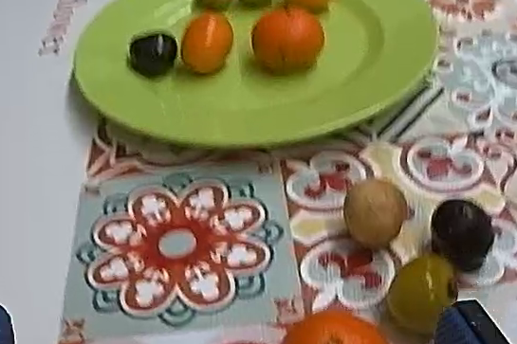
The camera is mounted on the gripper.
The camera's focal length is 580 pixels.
### If objects were handed over in order from the top of the image to the bottom, which of the green fruit near (x=422, y=288) or the large orange near (x=286, y=35) would be handed over last?
the green fruit

### Is a left pan the correct fix for the green fruit near (x=422, y=288) being off-centre?
no

### To approach the large orange near (x=286, y=35) from the side facing the green fruit near (x=422, y=288), do I come in from the left or right, in the camera view?
right

### If a depth image from this camera shows near things brighter, would the green fruit near (x=422, y=288) appear darker than the large orange near (x=286, y=35)?
no

### First claim: the large orange near (x=286, y=35) is closer to the camera than the green fruit near (x=422, y=288). Second claim: the green fruit near (x=422, y=288) is closer to the camera than the large orange near (x=286, y=35). Which should be accepted, the second claim or the first claim?
the second claim

